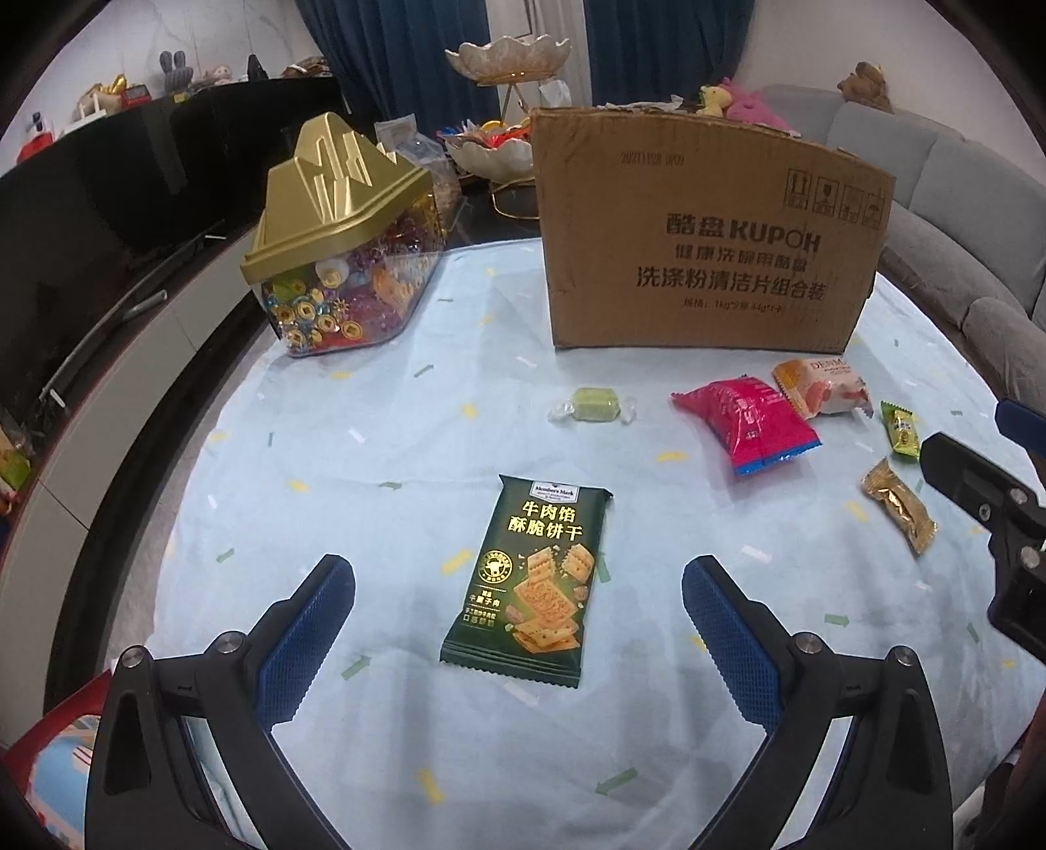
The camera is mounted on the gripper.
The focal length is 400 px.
If only the left half of the picture were blacked out, would the cardboard box at (x=684, y=228) be mostly blacked out too? Answer in JSON. -> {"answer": "no"}
If you ran a tape measure from the lens to each object, which of the dark green cracker packet at (x=521, y=621) or the gold lid would give the smaller reading? Answer in JSON. -> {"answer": "the dark green cracker packet"}
For a time-of-flight sensor at the lens, would the dark green cracker packet at (x=521, y=621) or the gold lid return its echo later? Answer the gold lid or the dark green cracker packet at (x=521, y=621). Answer in JSON. -> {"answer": "the gold lid"}
Picture a shutter sliding up over the image from the bottom. Which gets covered first: the dark green cracker packet at (x=521, y=621) or the gold lid? Answer in JSON. -> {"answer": "the dark green cracker packet"}
If the gold lid is the target, which direction of camera turn would correct the aim, left or right? Answer in JSON. -> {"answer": "left"}
Tapping the cardboard box at (x=684, y=228) on its right edge sends it which way, away from the centre or toward the centre of the image? Answer in JSON. -> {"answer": "toward the centre"}
